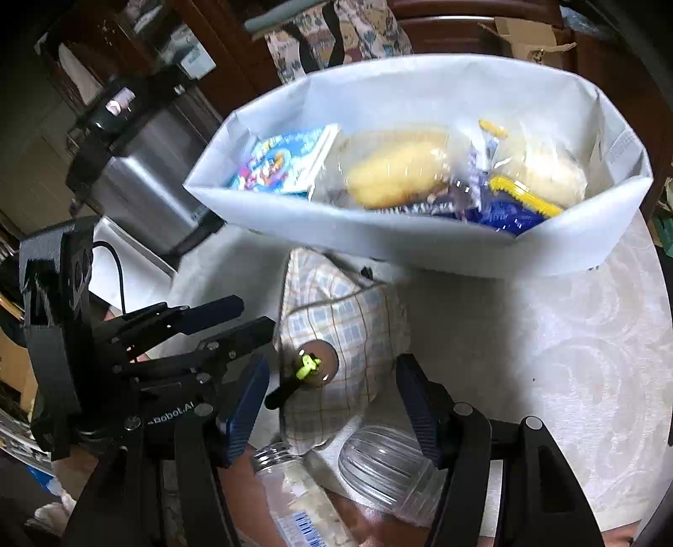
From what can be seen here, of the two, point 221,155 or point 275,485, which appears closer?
point 275,485

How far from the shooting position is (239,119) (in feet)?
0.696

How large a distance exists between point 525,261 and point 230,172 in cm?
25.2

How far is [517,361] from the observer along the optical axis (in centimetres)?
11.6

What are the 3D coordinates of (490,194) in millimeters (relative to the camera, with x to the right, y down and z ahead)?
(90, -57, 120)

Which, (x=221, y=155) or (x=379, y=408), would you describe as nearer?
(x=379, y=408)

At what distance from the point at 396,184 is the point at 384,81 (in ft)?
0.358

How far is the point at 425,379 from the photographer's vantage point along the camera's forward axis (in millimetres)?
92

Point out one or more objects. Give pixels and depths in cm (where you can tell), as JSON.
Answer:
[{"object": "lime-green clip", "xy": [306, 365], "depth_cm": 12.1}, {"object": "clear ribbed plastic jar", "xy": [389, 475]}, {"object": "barcode label", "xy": [306, 530]}, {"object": "wrapped yellow bun", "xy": [394, 174], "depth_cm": 13.7}, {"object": "white fabric bin", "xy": [420, 248], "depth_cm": 11.8}, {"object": "blue printed box", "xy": [286, 162], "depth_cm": 19.4}]

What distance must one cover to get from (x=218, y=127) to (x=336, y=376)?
0.343m

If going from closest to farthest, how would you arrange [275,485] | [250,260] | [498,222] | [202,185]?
[275,485] < [498,222] < [202,185] < [250,260]

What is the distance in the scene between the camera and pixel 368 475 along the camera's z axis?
119 mm

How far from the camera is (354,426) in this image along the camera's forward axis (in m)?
0.137

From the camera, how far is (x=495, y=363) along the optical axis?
0.400ft

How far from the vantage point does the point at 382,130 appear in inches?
6.10

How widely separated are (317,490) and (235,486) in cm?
7.8

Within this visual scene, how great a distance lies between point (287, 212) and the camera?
5.17 inches

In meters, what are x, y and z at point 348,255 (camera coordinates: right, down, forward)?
(0.013, -0.030, 0.201)
